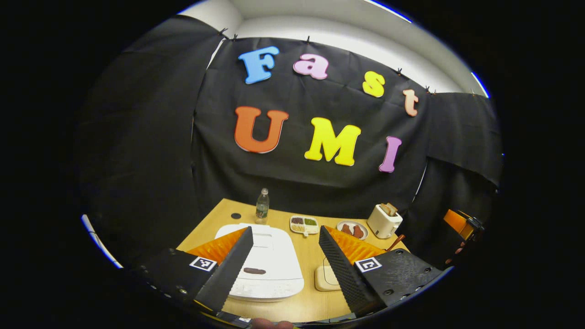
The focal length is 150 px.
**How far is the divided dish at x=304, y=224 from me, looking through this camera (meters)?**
Close to 0.719 m.

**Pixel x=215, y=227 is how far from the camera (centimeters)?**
56.8 cm, roughly.

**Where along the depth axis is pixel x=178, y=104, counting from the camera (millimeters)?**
The camera is 557 mm from pixel x=178, y=104.

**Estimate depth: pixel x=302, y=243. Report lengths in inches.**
About 22.5 in from the camera.

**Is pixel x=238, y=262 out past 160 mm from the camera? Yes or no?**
No.

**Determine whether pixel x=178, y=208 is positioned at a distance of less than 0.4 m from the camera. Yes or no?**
No.

